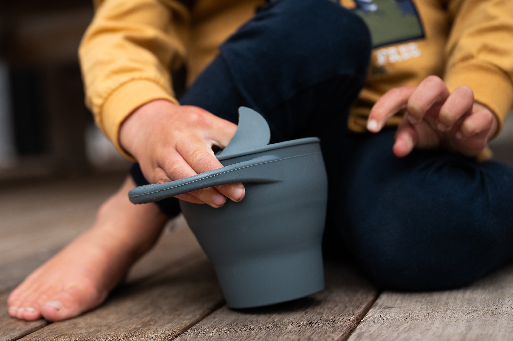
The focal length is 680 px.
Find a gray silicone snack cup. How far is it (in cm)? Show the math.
Position in the image: (259, 221)
Endpoints: (239, 151), (282, 301)
Apparent size = √((282 − 239)² + (301 − 151)²) = 156 px
Real size ≈ 8.8 cm
Distance from the camera = focal length × real size ÷ apparent size = 680 × 8.8 ÷ 156 = 38.4 cm
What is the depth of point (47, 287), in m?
0.456
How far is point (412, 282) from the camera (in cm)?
42.3
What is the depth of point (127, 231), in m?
0.480
